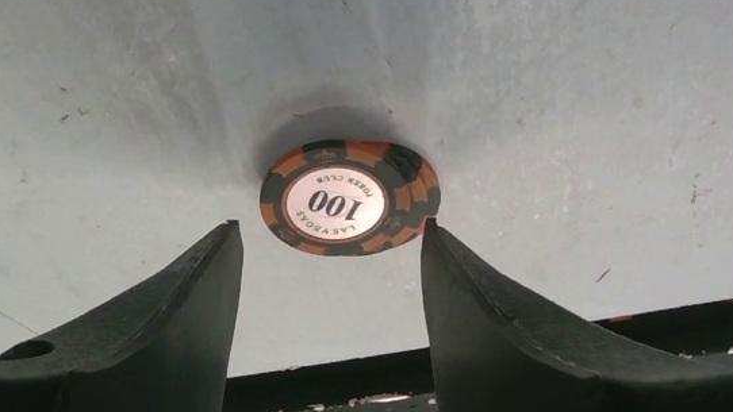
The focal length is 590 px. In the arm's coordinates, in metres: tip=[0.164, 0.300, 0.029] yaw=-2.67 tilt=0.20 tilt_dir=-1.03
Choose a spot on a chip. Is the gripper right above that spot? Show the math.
Chip: pixel (349, 192)
Going straight down, the gripper lands at: (330, 222)
Error right in the image ≈ 0.005 m
Error up in the image ≈ 0.009 m
Image right, in the arm's axes = (cos(yaw), sin(yaw)) = (cos(-2.67), sin(-2.67)) = (-0.891, -0.454)
Image up, in the arm's axes = (-sin(yaw), cos(yaw)) = (0.454, -0.891)
Move = error right × image right + error up × image up = 0.005 × (-0.891, -0.454) + 0.009 × (0.454, -0.891) = (0.000, -0.010) m
Goal = tip + move = (0.164, 0.300) + (0.000, -0.010) = (0.164, 0.290) m
Distance to move = √(0.000² + (-0.010)²) = 0.010 m
Lined up (within 0.02 m)? 0.010 < 0.02, so yes
